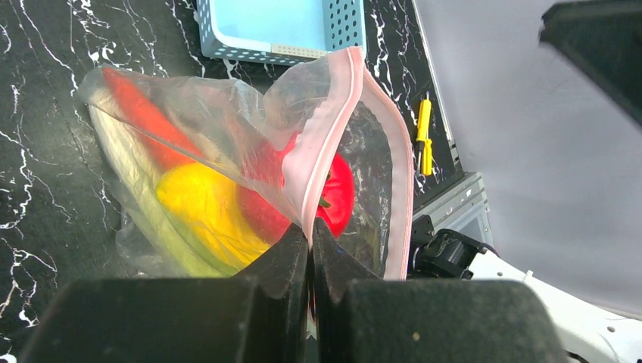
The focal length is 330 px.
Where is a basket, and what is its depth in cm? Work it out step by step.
Pixel: (277, 32)
Edge pixels: (200, 32), (364, 32)
Size in pixels = 364 - 200 = 164 px
Actual size ≈ 21.3 cm
Depth = focal length * actual size / size in pixels = 330 * 21.3 / 164 = 42.9 cm
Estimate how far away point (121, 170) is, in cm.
33.4
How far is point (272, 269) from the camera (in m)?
0.086
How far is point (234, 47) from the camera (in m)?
0.349
